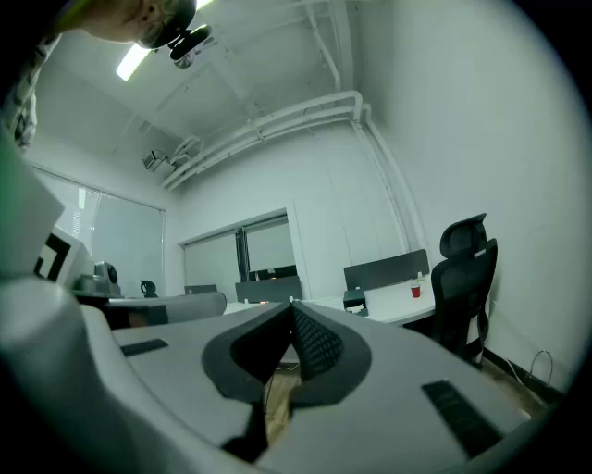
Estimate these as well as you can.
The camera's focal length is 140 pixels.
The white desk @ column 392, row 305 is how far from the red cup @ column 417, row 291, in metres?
The red cup @ column 417, row 291 and the white desk @ column 392, row 305 sit about 0.193 m from each other.
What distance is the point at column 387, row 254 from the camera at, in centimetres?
The z-distance from the camera to the point at column 387, row 254 is 123.6 cm.
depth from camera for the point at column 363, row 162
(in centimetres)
The point at column 363, row 162 is at a depth of 143.1 cm.
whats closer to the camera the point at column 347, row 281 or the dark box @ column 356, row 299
Looking at the point at column 347, row 281 and the dark box @ column 356, row 299, what sits nearer the lens is the dark box @ column 356, row 299.
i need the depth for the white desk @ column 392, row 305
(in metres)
The white desk @ column 392, row 305 lies at roughly 0.718 m from the camera.
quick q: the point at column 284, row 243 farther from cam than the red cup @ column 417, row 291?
Yep.
